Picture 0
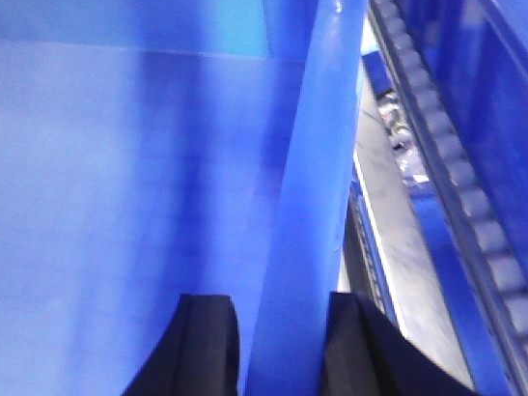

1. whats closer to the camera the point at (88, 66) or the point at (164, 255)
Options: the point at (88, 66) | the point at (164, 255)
the point at (164, 255)
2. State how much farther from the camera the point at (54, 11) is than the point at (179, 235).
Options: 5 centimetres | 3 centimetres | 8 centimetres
5 centimetres
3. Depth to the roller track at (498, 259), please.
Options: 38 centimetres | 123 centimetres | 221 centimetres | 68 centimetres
38 centimetres
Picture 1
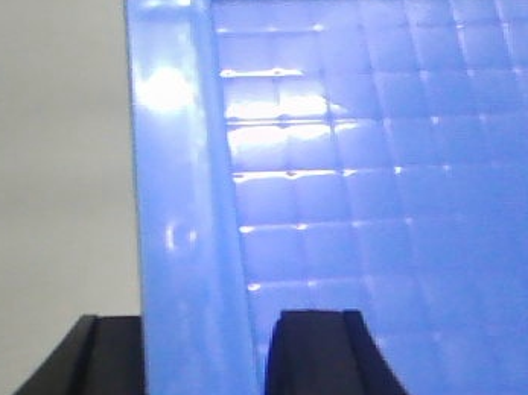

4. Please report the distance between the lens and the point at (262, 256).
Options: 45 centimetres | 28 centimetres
28 centimetres
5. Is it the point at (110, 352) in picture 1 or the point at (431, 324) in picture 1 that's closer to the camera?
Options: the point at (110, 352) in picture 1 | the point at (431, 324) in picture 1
the point at (110, 352) in picture 1
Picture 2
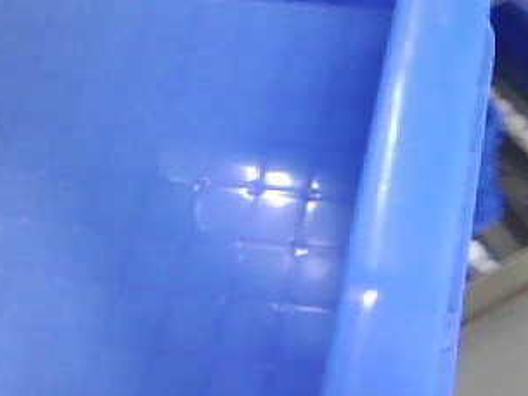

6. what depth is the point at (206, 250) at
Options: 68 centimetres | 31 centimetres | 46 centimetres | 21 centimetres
31 centimetres
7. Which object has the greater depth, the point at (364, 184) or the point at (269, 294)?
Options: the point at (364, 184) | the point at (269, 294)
the point at (269, 294)
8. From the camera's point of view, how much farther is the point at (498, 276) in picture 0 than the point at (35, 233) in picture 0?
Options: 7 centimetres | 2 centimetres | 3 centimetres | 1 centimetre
7 centimetres
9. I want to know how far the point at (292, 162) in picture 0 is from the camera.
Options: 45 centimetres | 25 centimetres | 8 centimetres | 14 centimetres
14 centimetres
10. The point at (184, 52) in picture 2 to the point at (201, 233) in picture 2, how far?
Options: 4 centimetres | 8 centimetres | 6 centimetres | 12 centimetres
8 centimetres
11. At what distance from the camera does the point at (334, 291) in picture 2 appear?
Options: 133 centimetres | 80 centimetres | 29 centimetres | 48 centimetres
29 centimetres
